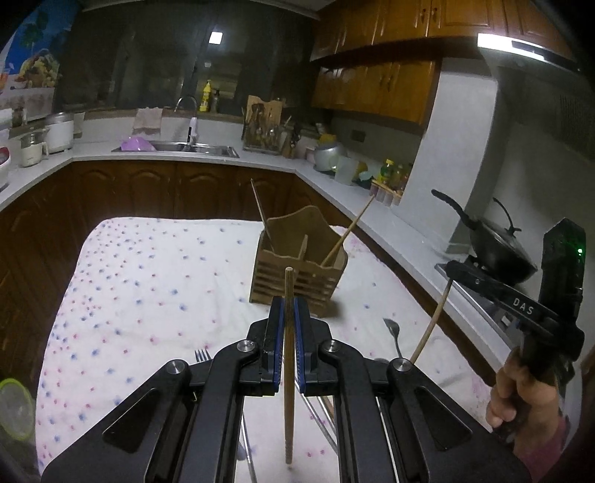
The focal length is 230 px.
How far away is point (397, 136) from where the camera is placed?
126.5cm

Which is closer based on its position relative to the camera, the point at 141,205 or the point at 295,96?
the point at 141,205

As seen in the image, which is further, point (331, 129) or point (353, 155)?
point (331, 129)

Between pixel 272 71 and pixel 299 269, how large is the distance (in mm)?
1932

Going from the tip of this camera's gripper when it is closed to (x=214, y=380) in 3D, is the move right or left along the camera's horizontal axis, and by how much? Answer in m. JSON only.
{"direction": "left", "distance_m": 0.021}

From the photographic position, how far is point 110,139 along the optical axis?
4.132ft

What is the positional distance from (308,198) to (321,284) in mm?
883

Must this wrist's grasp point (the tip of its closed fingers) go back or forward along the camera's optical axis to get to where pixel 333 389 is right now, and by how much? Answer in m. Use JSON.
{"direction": "back", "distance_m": 0.068}

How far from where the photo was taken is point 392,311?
47.5cm

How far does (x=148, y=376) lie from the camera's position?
229 mm

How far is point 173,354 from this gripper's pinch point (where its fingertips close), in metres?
0.249

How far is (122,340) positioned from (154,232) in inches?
12.73

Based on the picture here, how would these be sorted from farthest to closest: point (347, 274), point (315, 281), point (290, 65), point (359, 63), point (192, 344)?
1. point (290, 65)
2. point (359, 63)
3. point (347, 274)
4. point (315, 281)
5. point (192, 344)

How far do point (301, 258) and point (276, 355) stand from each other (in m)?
0.289

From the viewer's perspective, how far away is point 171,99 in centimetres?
141.7

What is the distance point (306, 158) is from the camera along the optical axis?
179.3 cm

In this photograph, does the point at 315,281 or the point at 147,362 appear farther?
the point at 315,281

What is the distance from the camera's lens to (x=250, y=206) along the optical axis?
1.418 meters

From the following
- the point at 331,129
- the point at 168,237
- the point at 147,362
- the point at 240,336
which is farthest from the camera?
the point at 331,129

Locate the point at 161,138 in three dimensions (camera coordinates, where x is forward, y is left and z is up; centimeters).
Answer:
(143.3, 95.0, 80.4)

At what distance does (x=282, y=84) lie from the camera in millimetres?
1641

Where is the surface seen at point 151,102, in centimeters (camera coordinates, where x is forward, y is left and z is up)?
(136.2, 109.6, 114.9)

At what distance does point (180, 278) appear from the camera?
1.353 ft

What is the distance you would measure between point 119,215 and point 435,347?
62.61 inches

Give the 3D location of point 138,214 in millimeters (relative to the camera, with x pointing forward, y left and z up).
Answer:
(1179, 897, 177)

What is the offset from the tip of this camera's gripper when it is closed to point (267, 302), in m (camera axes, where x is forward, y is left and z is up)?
(0.284, 0.034, -0.073)

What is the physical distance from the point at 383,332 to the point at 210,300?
34.3 centimetres
